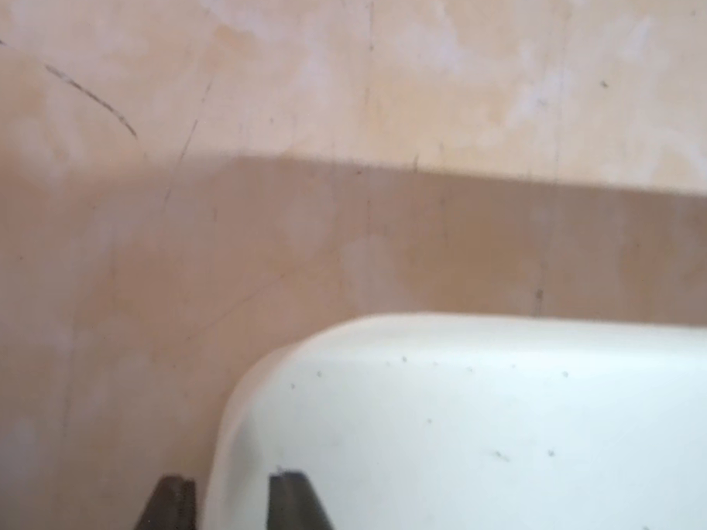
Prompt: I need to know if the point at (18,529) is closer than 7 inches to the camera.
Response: yes

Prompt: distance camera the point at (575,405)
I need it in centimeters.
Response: 13.7

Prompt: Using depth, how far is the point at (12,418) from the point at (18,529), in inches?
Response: 0.8

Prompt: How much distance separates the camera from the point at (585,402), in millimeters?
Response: 138

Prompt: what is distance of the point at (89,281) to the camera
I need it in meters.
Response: 0.098

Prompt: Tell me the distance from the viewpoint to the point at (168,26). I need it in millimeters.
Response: 107

